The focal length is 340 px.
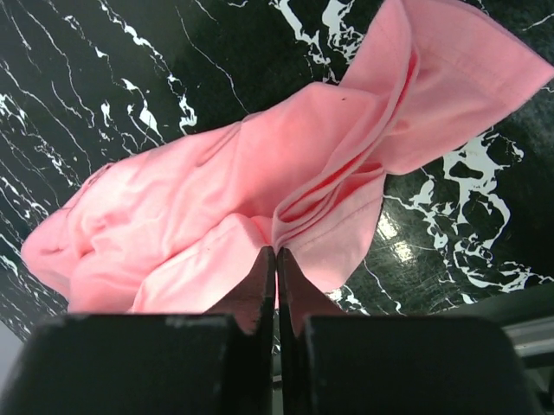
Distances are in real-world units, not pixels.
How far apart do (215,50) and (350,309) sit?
225 millimetres

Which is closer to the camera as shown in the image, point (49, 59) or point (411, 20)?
point (411, 20)

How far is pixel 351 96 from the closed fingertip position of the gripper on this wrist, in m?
0.096

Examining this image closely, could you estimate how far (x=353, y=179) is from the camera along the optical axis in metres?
0.188

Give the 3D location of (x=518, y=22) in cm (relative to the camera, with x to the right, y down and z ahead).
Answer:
(11.3, -9.0, 15.9)

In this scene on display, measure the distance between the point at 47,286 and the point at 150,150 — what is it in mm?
380

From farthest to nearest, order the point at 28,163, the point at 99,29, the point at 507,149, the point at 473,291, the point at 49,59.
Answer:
the point at 28,163, the point at 49,59, the point at 99,29, the point at 473,291, the point at 507,149

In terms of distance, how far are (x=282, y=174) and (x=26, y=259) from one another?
419mm

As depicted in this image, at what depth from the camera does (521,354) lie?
236mm

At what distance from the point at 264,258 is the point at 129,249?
26.2 centimetres

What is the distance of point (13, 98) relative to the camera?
0.341m

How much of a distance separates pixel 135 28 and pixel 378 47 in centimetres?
18.1

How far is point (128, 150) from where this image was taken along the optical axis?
0.307 meters

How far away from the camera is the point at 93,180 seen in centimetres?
32.7

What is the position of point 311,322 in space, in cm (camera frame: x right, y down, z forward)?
(0.3, 1.2, 3.5)

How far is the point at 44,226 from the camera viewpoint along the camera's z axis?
407 millimetres

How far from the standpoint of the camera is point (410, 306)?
0.258m

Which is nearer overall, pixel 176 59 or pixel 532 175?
pixel 532 175

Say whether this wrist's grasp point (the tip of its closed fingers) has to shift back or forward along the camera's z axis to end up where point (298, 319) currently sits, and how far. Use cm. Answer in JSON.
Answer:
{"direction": "back", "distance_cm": 7.6}

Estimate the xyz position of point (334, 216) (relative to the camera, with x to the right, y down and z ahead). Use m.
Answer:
(0.030, 0.003, 0.187)

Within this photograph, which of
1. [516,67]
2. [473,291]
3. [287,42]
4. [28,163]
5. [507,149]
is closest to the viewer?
[516,67]

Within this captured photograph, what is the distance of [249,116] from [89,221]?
23.0 cm

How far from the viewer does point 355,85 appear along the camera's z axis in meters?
0.186

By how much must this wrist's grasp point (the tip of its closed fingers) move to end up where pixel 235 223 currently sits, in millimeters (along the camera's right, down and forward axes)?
(-31, -10, 102)

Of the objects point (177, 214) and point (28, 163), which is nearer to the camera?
point (177, 214)

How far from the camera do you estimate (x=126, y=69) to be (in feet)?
0.875

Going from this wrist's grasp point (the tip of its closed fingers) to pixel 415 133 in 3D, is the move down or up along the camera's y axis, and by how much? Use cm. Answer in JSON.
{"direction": "up", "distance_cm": 6.0}
